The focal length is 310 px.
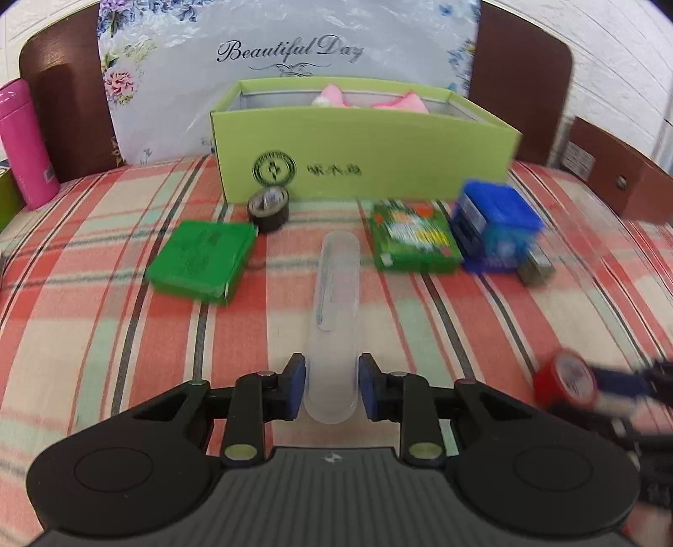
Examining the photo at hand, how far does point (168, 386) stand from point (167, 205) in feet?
0.618

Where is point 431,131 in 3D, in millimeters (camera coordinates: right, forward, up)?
(84, 232, 130)

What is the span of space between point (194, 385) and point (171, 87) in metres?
0.370

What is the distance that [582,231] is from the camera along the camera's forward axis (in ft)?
0.975

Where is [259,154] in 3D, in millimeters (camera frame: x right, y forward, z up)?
(-59, 233, 106)

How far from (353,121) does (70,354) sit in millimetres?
270

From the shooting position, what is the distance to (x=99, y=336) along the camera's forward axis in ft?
0.542

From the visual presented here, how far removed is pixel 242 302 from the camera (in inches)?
7.74

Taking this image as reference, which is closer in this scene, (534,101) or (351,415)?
(351,415)

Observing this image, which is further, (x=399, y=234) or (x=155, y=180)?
(x=155, y=180)

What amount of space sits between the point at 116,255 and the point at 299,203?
16.8 cm

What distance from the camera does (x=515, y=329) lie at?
19.2 centimetres

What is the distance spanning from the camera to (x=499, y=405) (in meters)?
0.077

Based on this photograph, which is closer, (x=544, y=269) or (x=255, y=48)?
(x=544, y=269)

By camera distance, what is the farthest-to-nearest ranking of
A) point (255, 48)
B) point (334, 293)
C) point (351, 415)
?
point (255, 48), point (334, 293), point (351, 415)

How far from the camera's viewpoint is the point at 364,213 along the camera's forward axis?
26.9 centimetres

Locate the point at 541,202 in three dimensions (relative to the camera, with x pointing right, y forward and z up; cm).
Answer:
(27.0, 32.6, 10.6)

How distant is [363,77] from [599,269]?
362mm

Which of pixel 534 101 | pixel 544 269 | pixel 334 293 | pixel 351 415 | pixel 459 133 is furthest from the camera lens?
pixel 534 101

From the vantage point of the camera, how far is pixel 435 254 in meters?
0.209

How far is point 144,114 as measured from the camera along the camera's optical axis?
11.99 inches

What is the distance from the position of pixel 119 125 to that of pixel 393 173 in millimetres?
359

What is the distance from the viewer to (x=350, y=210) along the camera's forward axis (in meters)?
0.270
